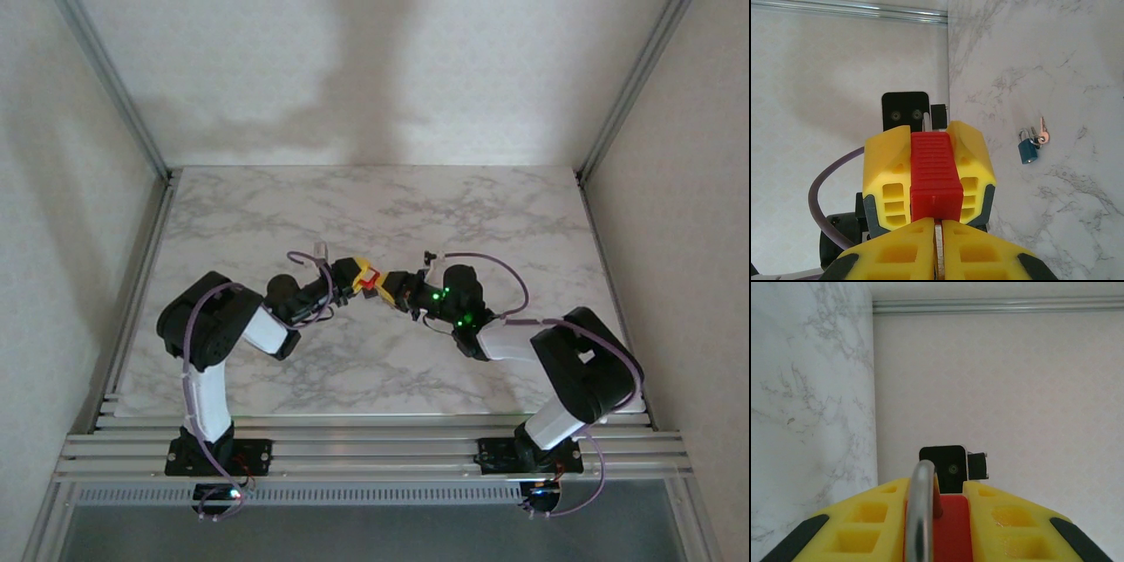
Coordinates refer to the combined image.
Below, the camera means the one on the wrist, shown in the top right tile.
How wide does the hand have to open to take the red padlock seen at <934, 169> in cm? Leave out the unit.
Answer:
1.9
